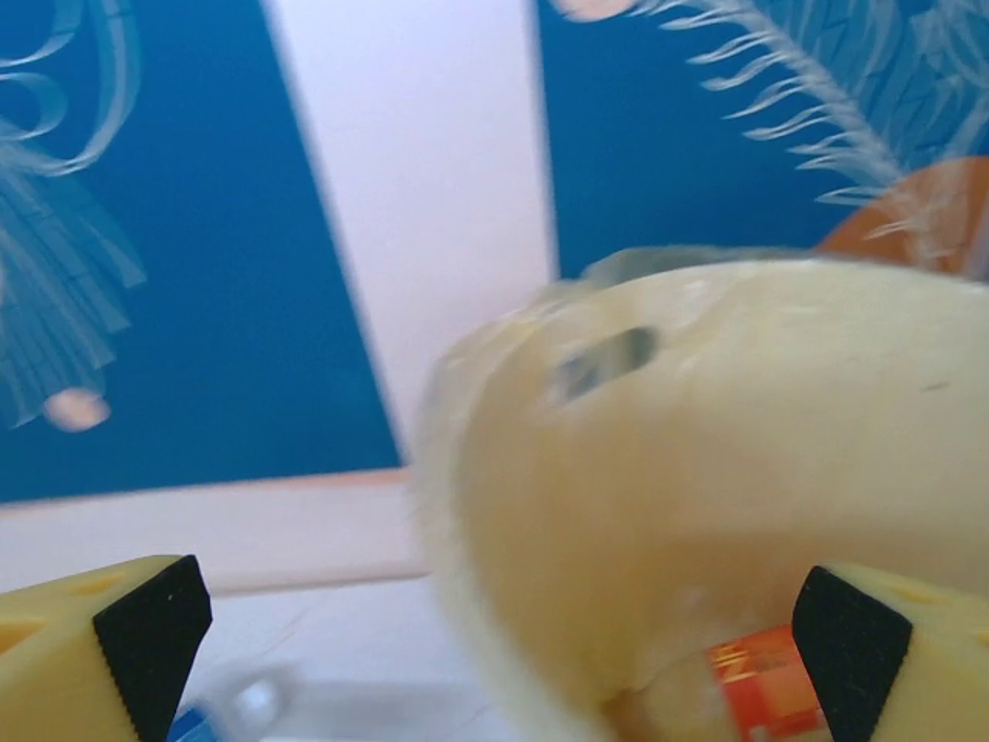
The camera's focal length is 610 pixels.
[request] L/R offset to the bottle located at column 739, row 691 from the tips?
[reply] 144 mm to the right
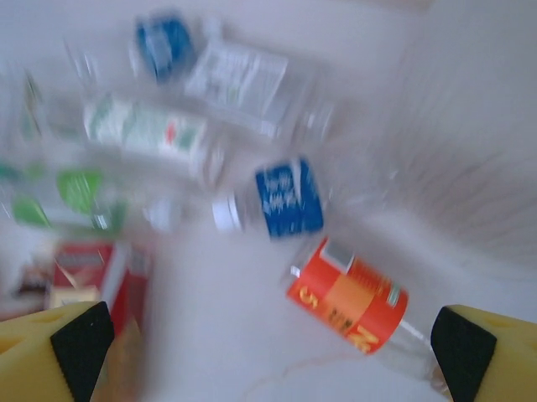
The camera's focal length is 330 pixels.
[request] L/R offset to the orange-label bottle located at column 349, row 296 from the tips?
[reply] 56 mm to the right
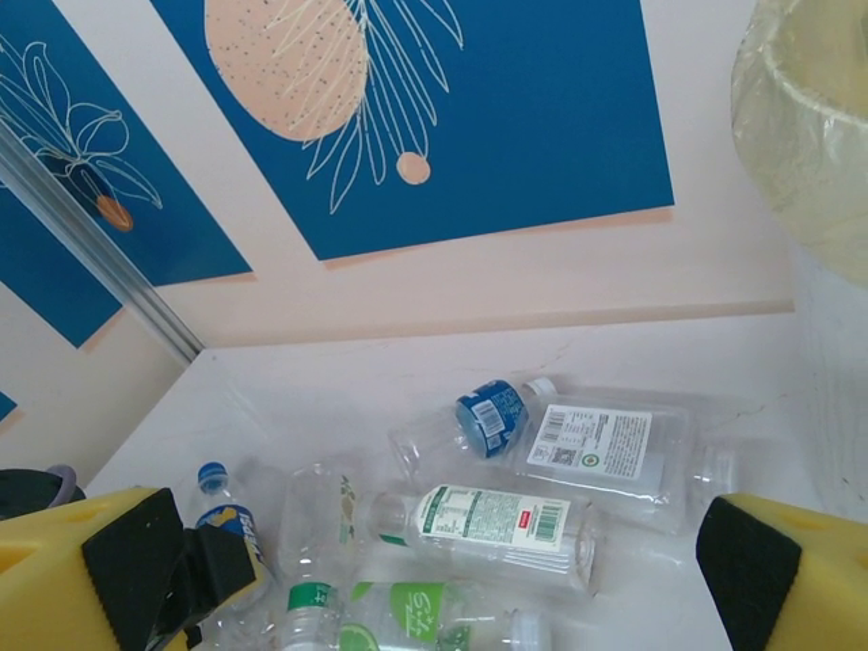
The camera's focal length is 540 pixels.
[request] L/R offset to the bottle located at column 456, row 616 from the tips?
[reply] 13 mm to the right
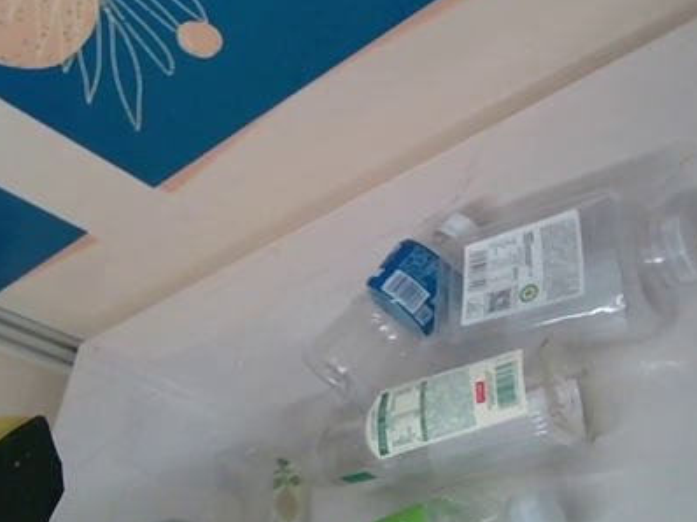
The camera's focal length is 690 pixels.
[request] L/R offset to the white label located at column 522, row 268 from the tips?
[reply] 83 mm to the right
